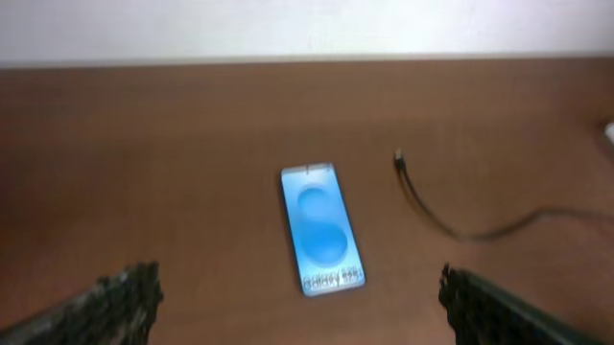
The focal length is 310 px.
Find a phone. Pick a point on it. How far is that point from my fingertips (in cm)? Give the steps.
Where the fingertips would meet: pixel (304, 283), depth ~ 9.5 cm
Phone: pixel (331, 272), depth ~ 35.0 cm
Forward = object depth - fingertip depth = 35.0 - 9.5 = 25.5 cm
Right of the fingertips ~ 2.8 cm
Down from the fingertips ~ 7.8 cm
Straight-line distance = sqrt(forward**2 + right**2 + down**2) = sqrt(25.5**2 + 2.8**2 + 7.8**2) = 26.8 cm
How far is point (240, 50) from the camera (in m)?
0.51
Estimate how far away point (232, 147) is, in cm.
43.3
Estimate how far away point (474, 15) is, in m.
0.53
